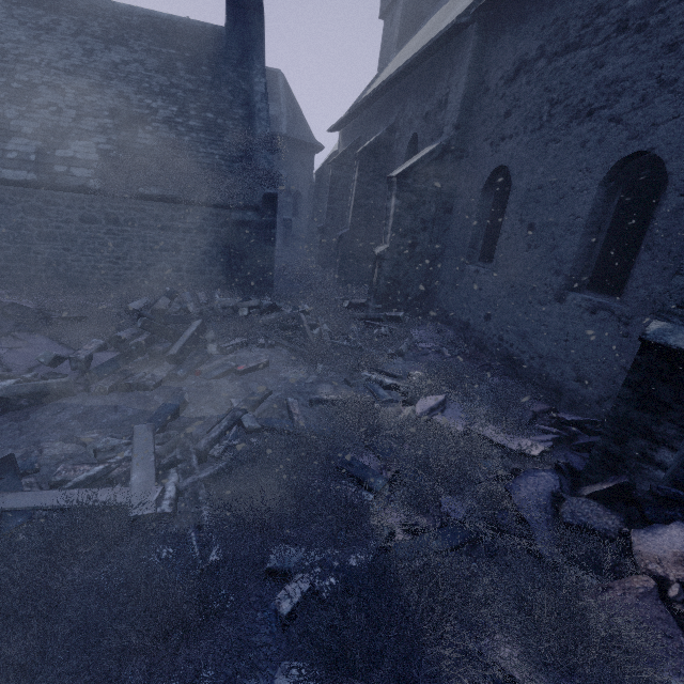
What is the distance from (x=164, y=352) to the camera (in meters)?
6.02

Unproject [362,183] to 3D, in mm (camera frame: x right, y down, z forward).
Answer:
(743, -5659, 12195)

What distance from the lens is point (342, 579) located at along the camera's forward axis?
2.59m

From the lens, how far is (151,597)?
243 centimetres

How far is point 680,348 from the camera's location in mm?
3084

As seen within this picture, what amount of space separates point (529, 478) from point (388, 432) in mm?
1660

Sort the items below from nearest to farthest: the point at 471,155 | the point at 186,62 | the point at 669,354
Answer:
1. the point at 669,354
2. the point at 471,155
3. the point at 186,62

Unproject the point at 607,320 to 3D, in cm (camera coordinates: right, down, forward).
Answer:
(381, -31, 491)

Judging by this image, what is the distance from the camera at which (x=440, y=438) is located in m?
4.75

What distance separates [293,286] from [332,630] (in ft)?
39.8

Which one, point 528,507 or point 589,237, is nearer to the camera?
point 528,507

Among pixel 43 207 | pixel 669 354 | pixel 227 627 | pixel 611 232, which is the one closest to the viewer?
pixel 227 627

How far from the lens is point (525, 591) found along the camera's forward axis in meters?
2.70

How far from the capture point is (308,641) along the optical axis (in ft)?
7.45

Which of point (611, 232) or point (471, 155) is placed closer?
point (611, 232)

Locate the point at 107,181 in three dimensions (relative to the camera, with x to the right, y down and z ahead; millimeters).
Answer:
(-5964, -4090, 8695)

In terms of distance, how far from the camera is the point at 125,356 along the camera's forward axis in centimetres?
579

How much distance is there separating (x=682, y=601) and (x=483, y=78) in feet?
30.8

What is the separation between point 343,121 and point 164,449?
17.5 metres

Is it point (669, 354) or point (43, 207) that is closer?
point (669, 354)

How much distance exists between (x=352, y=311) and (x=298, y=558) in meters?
7.47

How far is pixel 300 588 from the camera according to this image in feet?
8.33

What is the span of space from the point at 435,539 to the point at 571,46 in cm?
759
